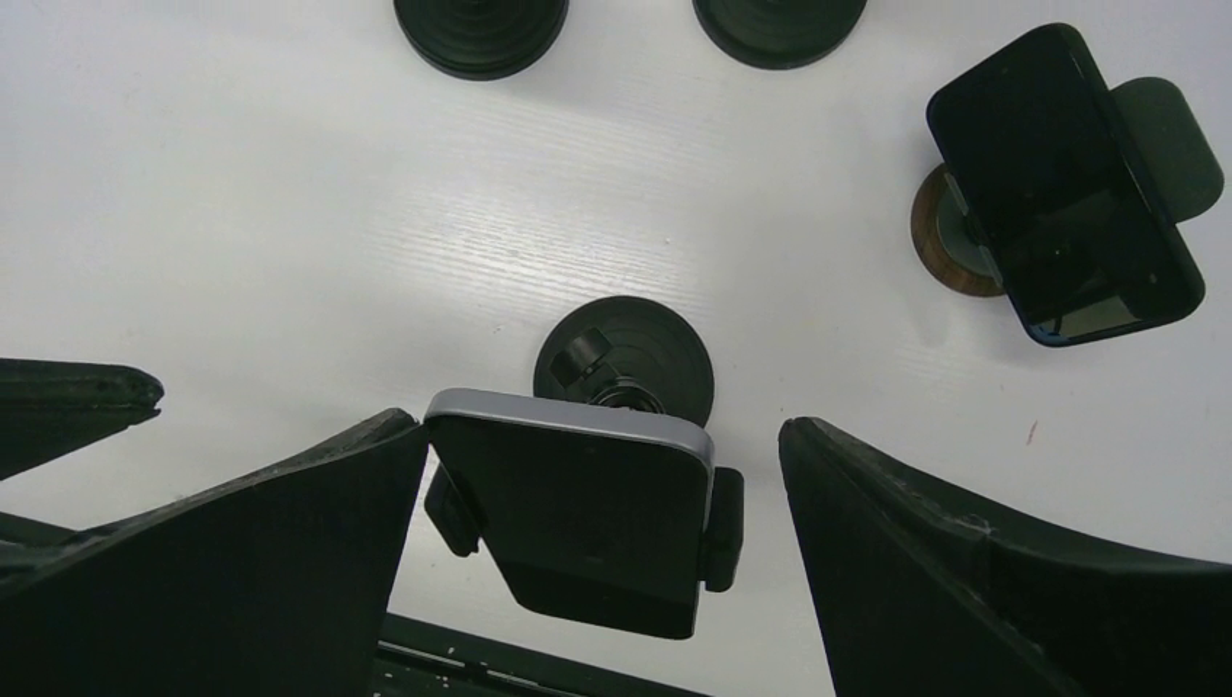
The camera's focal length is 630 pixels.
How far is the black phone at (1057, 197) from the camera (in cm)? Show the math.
Real size ~ 15.0 cm
Edge pixels: (989, 58), (1125, 333)
Size in the image = sqrt((1125 - 989)**2 + (333 - 58)**2) = 307 px
Depth = focal length * real size / size in the image = 630 * 15.0 / 307 = 30.8 cm
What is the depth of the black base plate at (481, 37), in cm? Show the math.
Real size ~ 9.1 cm
Edge pixels: (410, 39), (554, 39)
Size in the image = 554 - 410 = 144 px
Depth = focal length * real size / size in the image = 630 * 9.1 / 144 = 39.8 cm
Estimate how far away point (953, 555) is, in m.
0.076
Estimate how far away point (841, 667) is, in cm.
11.2
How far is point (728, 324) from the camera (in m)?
0.402
